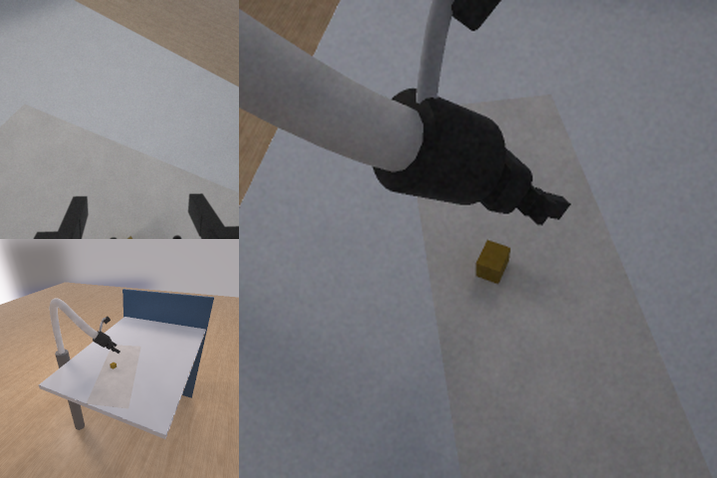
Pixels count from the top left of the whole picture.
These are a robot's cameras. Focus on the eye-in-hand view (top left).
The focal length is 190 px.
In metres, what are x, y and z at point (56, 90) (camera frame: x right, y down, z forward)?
(-0.128, -0.058, 0.398)

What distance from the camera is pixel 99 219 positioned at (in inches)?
10.21

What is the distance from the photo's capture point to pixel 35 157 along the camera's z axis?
1.016 ft

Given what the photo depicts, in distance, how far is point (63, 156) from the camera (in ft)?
1.02

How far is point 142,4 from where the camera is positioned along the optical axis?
8.122 feet

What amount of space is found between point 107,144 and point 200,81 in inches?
10.93

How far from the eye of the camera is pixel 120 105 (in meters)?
0.38

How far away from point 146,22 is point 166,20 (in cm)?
27.4

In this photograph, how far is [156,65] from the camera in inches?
18.44

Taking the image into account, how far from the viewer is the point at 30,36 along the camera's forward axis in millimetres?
508

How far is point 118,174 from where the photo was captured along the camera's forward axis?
0.977ft

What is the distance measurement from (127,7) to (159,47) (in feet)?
7.31

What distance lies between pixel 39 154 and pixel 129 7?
2.56 metres

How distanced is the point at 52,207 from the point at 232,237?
0.23 meters

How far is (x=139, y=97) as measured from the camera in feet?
1.31

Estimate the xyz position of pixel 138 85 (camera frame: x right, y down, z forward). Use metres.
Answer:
(0.042, -0.075, 0.421)

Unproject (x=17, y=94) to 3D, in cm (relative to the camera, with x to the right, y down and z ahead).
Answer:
(-19.8, -4.8, 38.6)
